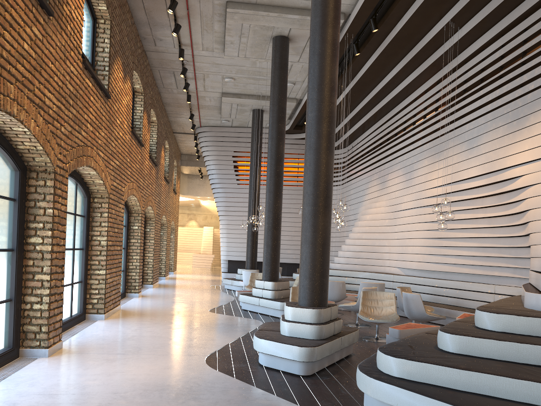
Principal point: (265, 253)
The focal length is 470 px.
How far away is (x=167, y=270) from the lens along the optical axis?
19468 mm

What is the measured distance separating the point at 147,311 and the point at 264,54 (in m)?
6.54

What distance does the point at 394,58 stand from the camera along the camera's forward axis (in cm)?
1041

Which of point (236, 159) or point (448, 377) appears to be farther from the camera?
point (236, 159)

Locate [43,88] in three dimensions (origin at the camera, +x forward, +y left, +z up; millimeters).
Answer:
(5003, 2385, 1776)

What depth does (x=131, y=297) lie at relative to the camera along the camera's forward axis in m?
12.1

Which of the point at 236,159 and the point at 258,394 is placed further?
the point at 236,159

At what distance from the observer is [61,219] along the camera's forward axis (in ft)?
18.9

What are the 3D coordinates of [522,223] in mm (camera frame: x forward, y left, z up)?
(7584, -4195, 481)

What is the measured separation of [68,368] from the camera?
506cm

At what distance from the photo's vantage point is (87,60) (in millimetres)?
7468

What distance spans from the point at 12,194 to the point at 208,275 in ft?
58.8

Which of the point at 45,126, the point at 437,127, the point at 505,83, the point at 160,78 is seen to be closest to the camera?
the point at 45,126

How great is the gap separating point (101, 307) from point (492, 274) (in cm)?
733

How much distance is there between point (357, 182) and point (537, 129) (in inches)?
343

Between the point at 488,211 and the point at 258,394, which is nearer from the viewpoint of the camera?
the point at 258,394

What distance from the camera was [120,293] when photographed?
970 centimetres

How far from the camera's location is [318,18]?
569 centimetres

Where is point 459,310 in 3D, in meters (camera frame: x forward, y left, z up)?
(9.14, -3.81, -1.11)

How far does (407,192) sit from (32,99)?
8877 millimetres

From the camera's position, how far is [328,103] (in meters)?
5.68

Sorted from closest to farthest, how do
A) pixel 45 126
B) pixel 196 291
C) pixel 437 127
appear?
pixel 45 126 < pixel 437 127 < pixel 196 291

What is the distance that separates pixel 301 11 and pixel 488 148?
4443 millimetres
